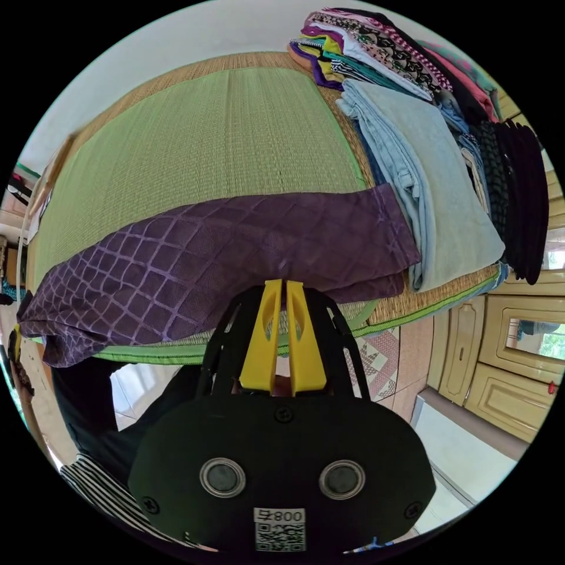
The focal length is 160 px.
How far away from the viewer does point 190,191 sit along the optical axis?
0.671ft

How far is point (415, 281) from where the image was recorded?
7.59 inches

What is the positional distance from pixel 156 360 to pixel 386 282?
0.347m

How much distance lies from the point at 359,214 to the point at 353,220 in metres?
0.017

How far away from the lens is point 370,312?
0.214 m

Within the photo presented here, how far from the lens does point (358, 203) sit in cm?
19.1

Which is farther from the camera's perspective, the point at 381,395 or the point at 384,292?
the point at 381,395

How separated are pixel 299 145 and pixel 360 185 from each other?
12.3cm

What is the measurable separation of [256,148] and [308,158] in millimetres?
86

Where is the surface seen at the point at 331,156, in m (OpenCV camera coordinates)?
(0.084, -0.222, 0.218)

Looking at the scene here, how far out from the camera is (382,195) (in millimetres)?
187

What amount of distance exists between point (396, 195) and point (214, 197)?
0.270 metres

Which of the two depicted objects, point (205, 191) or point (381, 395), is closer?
point (205, 191)

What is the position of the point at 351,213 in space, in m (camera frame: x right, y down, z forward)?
(0.090, -0.095, 0.186)

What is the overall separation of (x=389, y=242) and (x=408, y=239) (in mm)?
29

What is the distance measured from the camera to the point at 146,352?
0.633 ft

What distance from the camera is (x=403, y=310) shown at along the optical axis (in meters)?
0.218

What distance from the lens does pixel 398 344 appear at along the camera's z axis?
86.0cm

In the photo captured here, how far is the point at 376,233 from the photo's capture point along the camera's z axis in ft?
0.609

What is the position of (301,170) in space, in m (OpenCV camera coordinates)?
(0.030, -0.180, 0.214)
